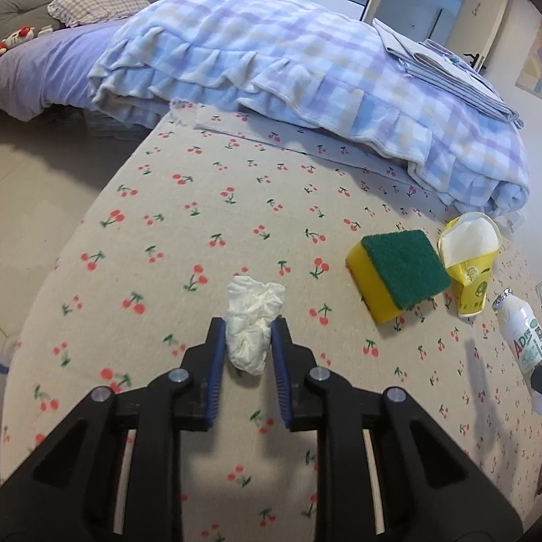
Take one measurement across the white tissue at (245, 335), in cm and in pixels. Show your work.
Physical size ≈ 4.4 cm
Endpoints: (237, 367), (259, 282)
Size in pixels = √((259 − 237)² + (367 − 282)²) = 88 px
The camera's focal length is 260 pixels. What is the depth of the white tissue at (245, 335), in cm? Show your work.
Depth = focal length × physical size ÷ size in pixels = 260 × 4.4 ÷ 88 = 13.0 cm
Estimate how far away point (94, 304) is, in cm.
12.7
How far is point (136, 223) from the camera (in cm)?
16.4
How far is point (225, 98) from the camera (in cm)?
26.2
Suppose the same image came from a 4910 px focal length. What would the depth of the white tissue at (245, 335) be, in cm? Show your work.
Depth = focal length × physical size ÷ size in pixels = 4910 × 4.4 ÷ 88 = 245.5 cm
